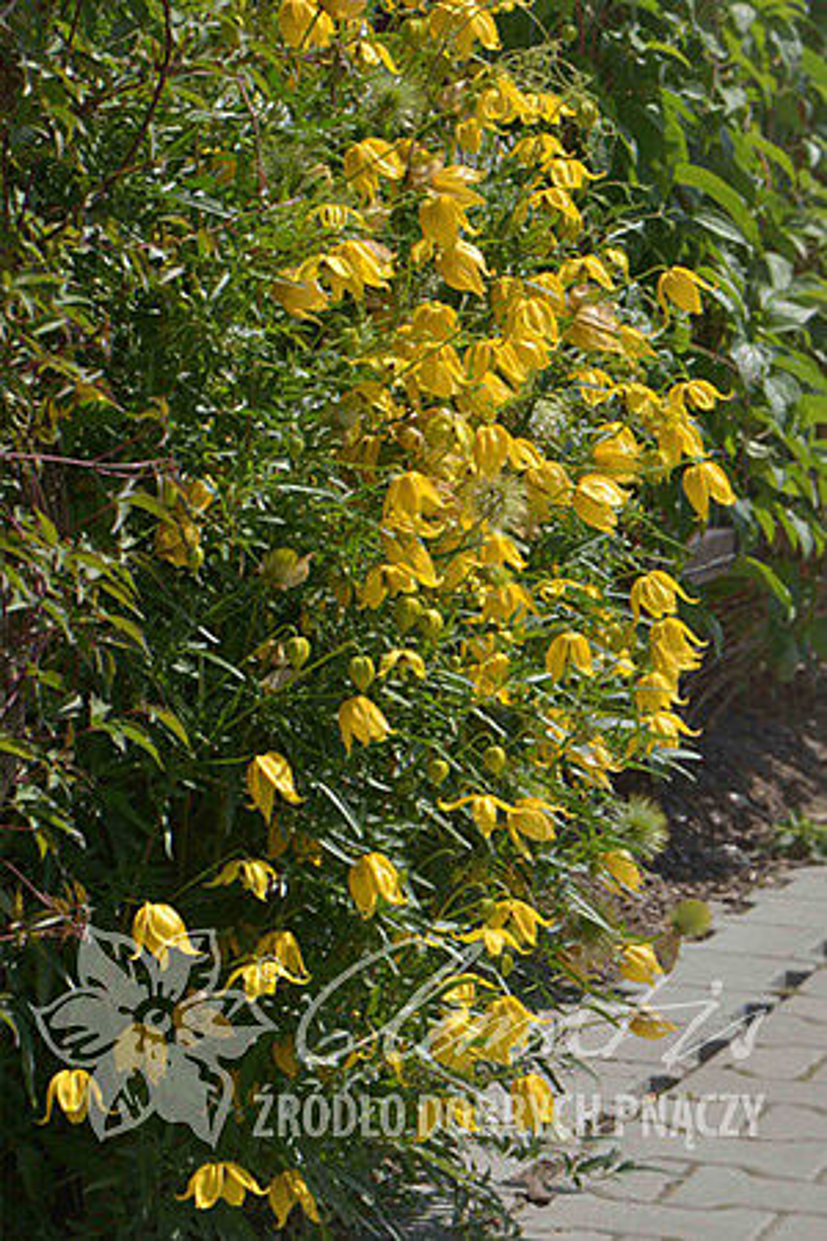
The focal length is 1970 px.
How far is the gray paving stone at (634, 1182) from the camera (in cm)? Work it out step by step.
Edges: (595, 1185), (677, 1181)
True span ~ 14.3 cm
Apparent span = sqrt((677 - 595)**2 + (1185 - 1181)**2) = 82 px
Depth = focal length * true span / apparent span = 1970 * 14.3 / 82 = 343.5 cm
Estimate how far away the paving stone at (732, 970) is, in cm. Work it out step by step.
Edges: (677, 964), (812, 966)
True span ~ 31.5 cm
Apparent span = sqrt((812 - 677)**2 + (966 - 964)**2) = 135 px
Depth = focal length * true span / apparent span = 1970 * 31.5 / 135 = 459.7 cm
